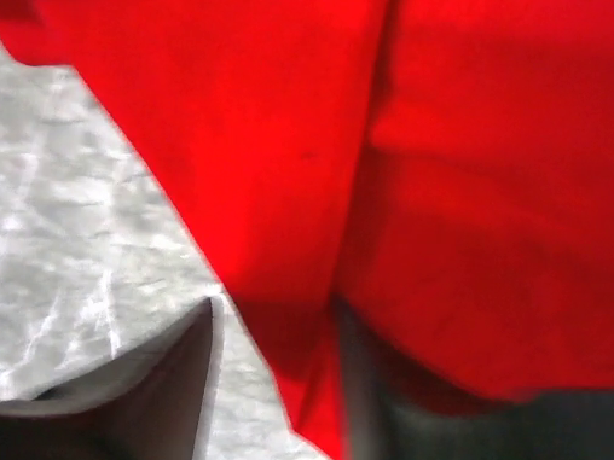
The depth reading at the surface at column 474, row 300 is 12.6 centimeters.
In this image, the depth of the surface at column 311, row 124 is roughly 11.2 centimeters.
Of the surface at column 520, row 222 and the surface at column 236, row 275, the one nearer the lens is the surface at column 520, row 222.
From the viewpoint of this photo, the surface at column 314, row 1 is 9.9 centimeters away.
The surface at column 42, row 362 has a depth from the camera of 20.8 centimeters.
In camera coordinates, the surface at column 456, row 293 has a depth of 12.6 centimeters.
